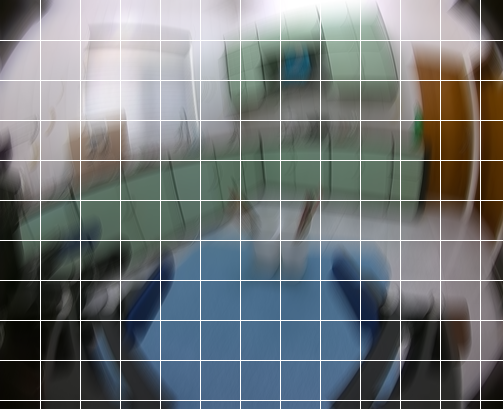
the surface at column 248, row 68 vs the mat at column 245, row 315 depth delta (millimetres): 1814
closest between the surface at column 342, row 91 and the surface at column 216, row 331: surface at column 216, row 331
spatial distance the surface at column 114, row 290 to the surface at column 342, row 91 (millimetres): 2892
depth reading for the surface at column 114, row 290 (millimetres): 1038
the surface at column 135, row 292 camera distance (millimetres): 74
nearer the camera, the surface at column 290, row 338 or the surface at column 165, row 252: surface at column 290, row 338
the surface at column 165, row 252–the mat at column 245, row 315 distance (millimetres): 1373
